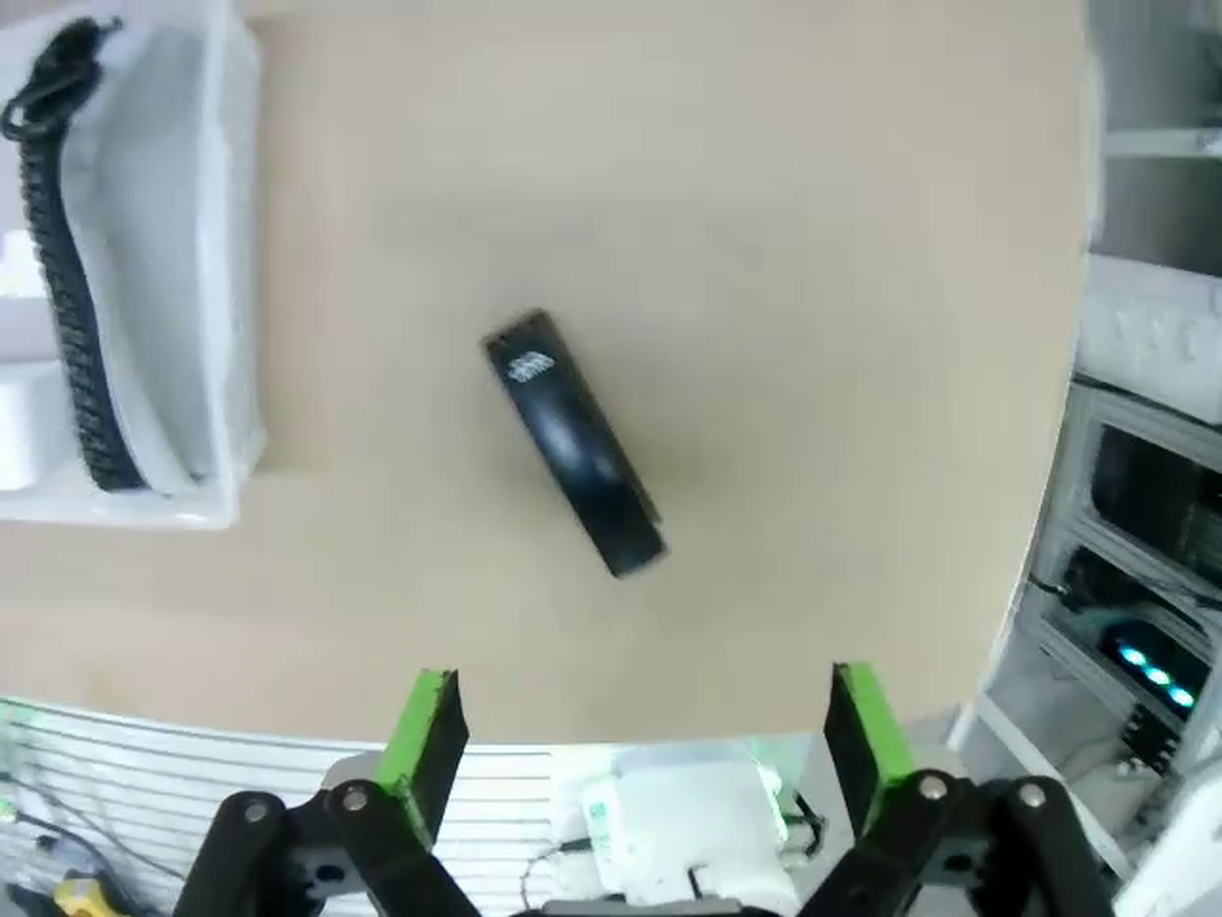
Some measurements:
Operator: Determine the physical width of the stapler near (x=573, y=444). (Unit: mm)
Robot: The stapler near (x=573, y=444) is approximately 30 mm in width.
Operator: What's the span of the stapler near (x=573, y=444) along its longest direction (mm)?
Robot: Measured along its longest side, the stapler near (x=573, y=444) is about 114 mm.
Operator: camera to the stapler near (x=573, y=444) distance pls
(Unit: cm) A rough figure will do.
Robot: The distance from the camera to the stapler near (x=573, y=444) is 27 cm.
